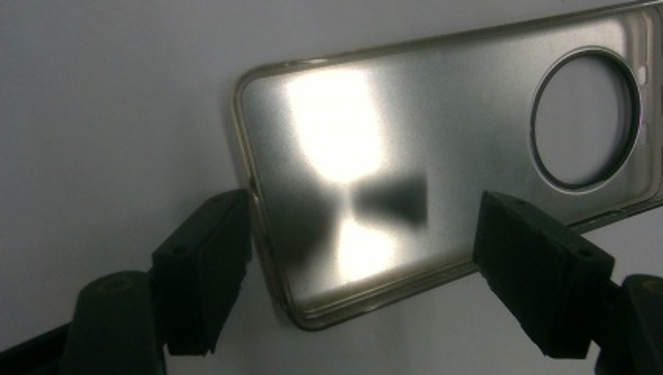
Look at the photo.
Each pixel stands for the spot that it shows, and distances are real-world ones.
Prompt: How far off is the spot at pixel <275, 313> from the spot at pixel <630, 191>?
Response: Roughly 16.5 centimetres

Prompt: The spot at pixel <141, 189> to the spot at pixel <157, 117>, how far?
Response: Roughly 2.1 centimetres

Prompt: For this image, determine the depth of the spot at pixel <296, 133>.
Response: Roughly 10.7 centimetres

